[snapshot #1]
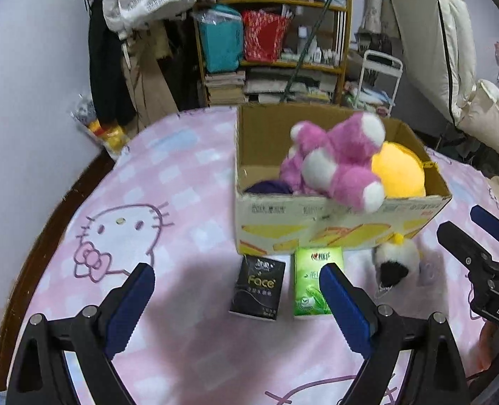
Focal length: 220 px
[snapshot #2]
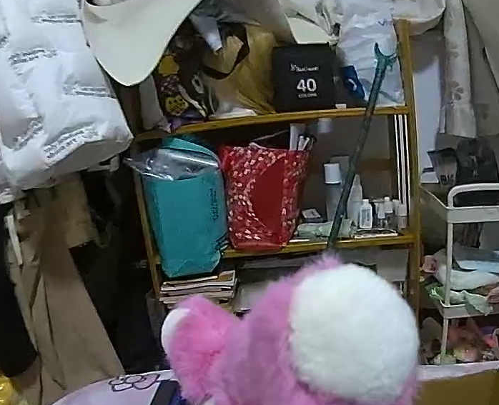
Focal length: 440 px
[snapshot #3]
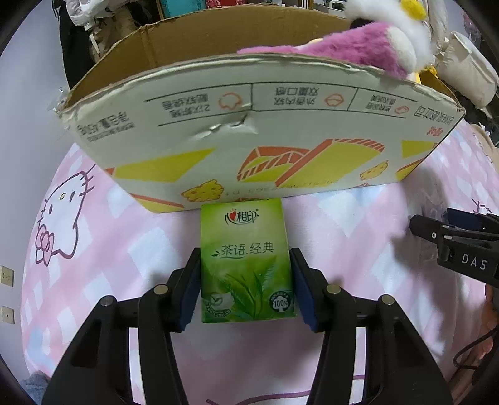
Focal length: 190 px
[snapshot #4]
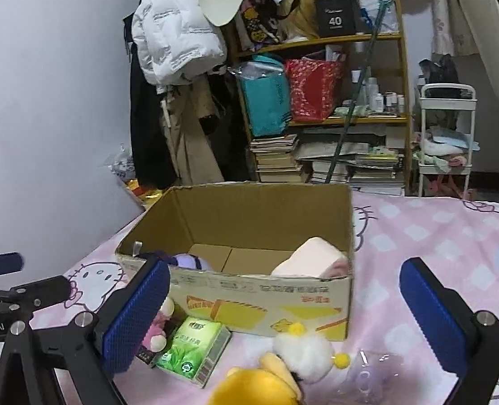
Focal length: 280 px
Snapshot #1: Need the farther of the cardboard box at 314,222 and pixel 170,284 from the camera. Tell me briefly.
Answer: Pixel 170,284 is further.
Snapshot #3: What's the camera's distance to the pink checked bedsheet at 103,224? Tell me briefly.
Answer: Somewhere near 14 centimetres.
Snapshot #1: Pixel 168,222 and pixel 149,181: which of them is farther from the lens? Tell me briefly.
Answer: Pixel 149,181 is the farther one.
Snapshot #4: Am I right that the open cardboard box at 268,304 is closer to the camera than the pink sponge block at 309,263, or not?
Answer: yep
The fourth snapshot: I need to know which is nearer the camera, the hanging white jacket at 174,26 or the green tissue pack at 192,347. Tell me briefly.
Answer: The green tissue pack sits closer.
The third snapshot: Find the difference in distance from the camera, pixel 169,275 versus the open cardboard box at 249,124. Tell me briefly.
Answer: by 5 centimetres
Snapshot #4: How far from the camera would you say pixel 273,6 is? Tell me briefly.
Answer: Its depth is about 88 centimetres.
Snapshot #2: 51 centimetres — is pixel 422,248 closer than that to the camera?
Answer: nope
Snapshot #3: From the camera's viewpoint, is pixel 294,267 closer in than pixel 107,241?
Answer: yep
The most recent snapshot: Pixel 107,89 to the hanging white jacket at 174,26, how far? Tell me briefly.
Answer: It comes to 59 centimetres.
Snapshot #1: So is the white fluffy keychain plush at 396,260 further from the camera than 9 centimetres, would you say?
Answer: yep
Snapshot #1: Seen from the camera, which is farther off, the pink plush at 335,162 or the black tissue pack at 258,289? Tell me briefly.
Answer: The more distant is the black tissue pack.
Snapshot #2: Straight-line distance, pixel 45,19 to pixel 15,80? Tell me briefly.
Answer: Best guess: 17 centimetres.
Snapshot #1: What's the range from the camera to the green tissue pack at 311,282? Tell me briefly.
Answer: 20 centimetres, roughly.
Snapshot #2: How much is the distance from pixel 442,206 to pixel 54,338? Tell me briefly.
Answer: That's roughly 101 centimetres.
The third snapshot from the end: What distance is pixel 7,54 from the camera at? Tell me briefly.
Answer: Estimated at 74 centimetres.
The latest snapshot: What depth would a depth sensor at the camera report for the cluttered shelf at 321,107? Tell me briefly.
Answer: I'd estimate 101 centimetres.
